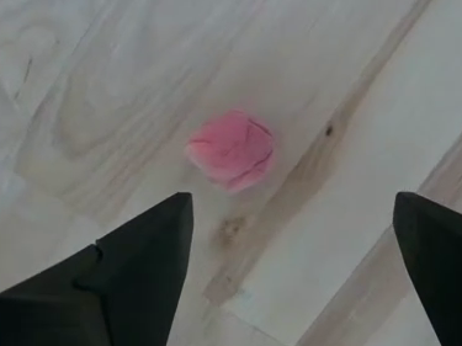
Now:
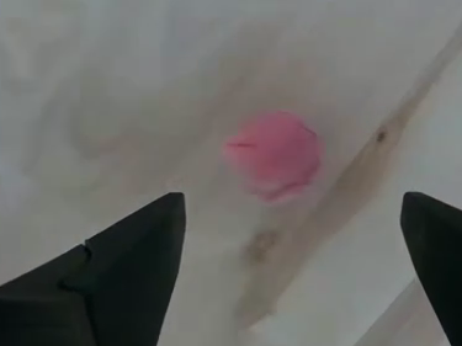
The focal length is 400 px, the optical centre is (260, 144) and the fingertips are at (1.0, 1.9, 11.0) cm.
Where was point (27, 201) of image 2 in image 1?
[19, 198]
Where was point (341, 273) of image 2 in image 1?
[301, 254]
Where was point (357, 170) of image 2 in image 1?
[310, 160]
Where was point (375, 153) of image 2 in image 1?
[324, 145]
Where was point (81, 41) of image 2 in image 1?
[63, 54]
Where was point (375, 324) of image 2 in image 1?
[334, 299]
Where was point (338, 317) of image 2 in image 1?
[300, 294]
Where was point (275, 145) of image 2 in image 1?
[234, 141]
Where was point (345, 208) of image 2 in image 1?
[300, 195]
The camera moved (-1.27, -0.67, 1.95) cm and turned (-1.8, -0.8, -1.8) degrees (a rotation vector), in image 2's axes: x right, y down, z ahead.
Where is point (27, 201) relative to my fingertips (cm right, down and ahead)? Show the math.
Match in image 1: (19, 198)
Lens distortion: small
Without the rotation = (19, 198) rotated by (1.8, 0.8, 1.8) degrees = (26, 177)
Disparity in y = 177 - 201 = -24 px
Pixels from centre = 177 - 144 = 33 px
Depth = (focal length * move down - pixels from centre * move ahead) / disparity = (400 * (-0.67) - 33 * 1.95) / (-24) = (-268 - 64.35) / (-24) = -332.35 / (-24) = 13.8 cm
Right of the camera = (x - centre x) * depth / focal length = (27 - 260) * 13.8 / 400 = -8.0 cm
Down from the camera = (y - centre y) * depth / focal length = (201 - 144) * 13.8 / 400 = 2.0 cm
Offset = (right, down, depth) - fingertips = (-8.0, 2.0, 13.8) - (1.0, 1.9, 11.0) = (-9.0, 0.1, 2.8) cm
Between the fingers? no
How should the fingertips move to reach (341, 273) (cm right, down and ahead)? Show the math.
Match in image 1: (301, 254)
Lens distortion: small
Without the rotation = (301, 254) rotated by (1.8, 0.8, 1.8) degrees = (303, 242)
Disparity in x = 303 - 341 = -38 px
Pixels from centre = 303 - 260 = 43 px
Depth = (focal length * move right - pixels from centre * move ahead) / disparity = (400 * (-1.27) - 43 * 1.95) / (-38) = (-508 - 83.85) / (-38) = -591.85 / (-38) = 15.6 cm
Right of the camera = (x - centre x) * depth / focal length = (341 - 260) * 15.6 / 400 = 3.2 cm
Down from the camera = (y - centre y) * depth / focal length = (273 - 144) * 15.6 / 400 = 5.0 cm
Offset = (right, down, depth) - fingertips = (3.2, 5.0, 15.6) - (1.0, 1.9, 11.0) = (2.2, 3.1, 4.6) cm
Between the fingers? no
